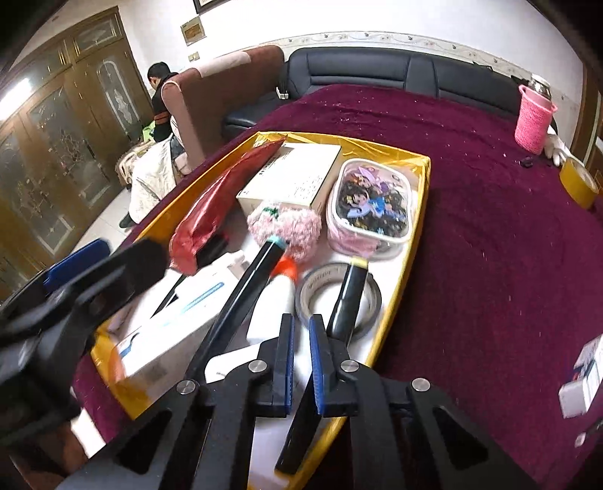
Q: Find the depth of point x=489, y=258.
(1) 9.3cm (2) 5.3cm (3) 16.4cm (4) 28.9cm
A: 3
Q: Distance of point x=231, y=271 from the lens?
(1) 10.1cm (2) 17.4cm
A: 2
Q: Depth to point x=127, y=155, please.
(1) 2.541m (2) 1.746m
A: 2
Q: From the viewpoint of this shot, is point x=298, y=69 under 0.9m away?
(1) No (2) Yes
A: 1
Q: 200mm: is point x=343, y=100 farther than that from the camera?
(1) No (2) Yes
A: 2
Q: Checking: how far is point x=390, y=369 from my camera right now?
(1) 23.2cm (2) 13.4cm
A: 2
